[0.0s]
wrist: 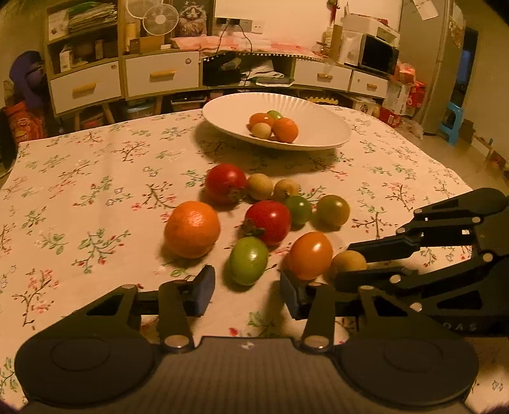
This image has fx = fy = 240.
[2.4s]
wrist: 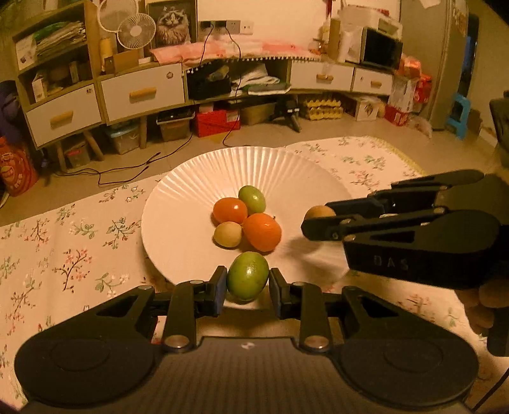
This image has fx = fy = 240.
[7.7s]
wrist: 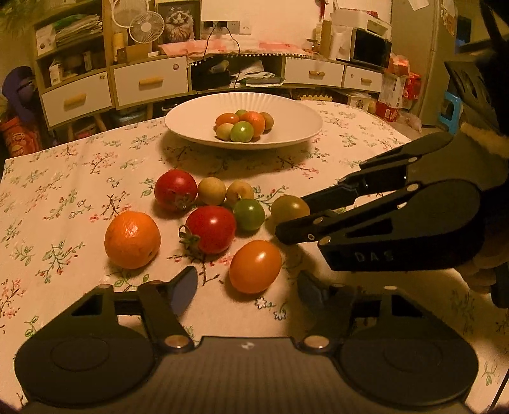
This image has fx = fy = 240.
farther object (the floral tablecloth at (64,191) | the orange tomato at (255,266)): the floral tablecloth
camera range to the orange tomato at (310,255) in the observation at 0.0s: 0.160 m
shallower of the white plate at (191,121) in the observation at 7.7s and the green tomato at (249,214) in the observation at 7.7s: the green tomato
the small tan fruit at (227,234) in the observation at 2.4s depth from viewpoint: 0.218 m
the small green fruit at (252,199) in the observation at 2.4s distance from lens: 0.248 m
